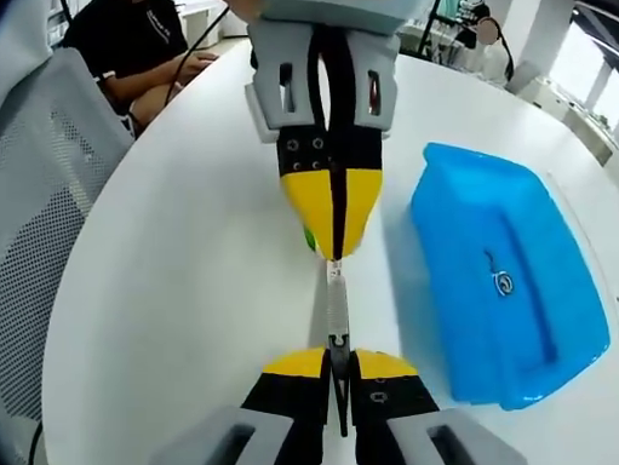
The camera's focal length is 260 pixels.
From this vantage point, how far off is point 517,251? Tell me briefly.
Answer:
Point 517,251 sits 16.6 centimetres from the camera.
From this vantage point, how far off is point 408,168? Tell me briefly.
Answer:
Point 408,168 sits 21.8 centimetres from the camera.
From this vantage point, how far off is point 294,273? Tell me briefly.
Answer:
Point 294,273 sits 15.1 centimetres from the camera.
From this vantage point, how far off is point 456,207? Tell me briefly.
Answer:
Point 456,207 sits 12.3 centimetres from the camera.
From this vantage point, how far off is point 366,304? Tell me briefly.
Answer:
Point 366,304 sits 14.1 centimetres from the camera.
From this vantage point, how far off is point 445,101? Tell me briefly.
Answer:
Point 445,101 sits 34.5 centimetres from the camera.
